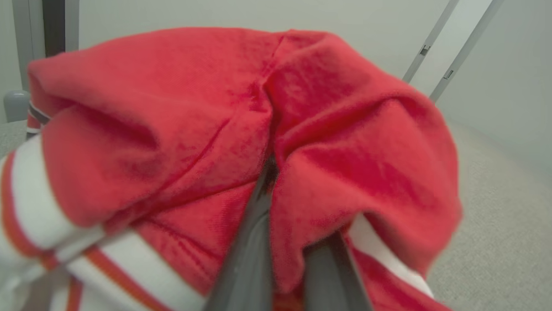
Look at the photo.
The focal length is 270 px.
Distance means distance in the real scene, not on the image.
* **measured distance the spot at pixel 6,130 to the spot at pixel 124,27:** 12.1 inches
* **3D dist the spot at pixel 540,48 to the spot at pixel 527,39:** 1.6 inches
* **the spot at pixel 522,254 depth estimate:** 11.5 inches
